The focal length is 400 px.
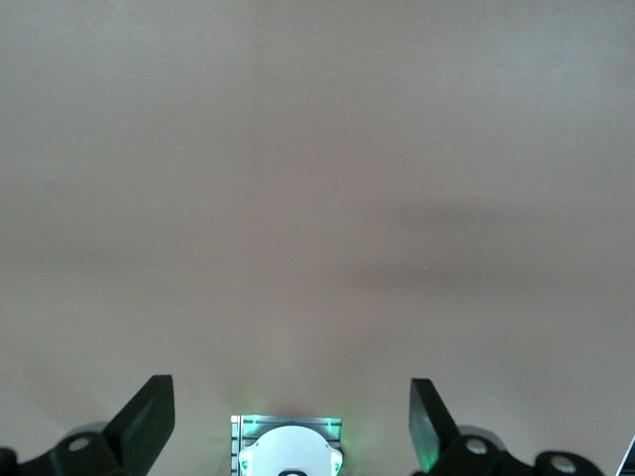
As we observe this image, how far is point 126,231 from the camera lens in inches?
23.11

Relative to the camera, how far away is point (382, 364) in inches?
26.86

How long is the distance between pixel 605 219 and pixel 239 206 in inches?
22.11

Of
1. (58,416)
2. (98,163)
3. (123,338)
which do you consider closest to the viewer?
(98,163)

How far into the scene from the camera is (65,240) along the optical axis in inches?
23.11

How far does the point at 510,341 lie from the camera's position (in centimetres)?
67.9

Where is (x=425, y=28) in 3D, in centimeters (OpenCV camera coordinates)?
(14.0, -27.1, 51.6)

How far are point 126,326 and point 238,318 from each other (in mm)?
178

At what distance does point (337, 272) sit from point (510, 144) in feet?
1.031

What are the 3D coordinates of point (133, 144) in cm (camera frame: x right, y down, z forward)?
(-25.0, -12.6, 54.8)

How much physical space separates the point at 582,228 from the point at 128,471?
691 mm

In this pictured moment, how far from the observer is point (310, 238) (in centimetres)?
60.3

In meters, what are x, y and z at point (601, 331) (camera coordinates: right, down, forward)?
(0.490, 0.161, 0.681)

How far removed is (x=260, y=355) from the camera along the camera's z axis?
26.22 inches

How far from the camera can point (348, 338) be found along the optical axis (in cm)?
66.2

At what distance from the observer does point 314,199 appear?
1.914 feet

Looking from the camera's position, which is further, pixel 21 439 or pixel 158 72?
pixel 21 439

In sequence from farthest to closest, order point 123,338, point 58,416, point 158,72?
point 58,416 > point 123,338 > point 158,72

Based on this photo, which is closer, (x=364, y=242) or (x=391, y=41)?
(x=391, y=41)

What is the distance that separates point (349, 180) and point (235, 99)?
190 millimetres

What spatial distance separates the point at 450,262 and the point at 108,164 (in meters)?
0.520

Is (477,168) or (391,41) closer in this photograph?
(391,41)

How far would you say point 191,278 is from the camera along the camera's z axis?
2.018ft
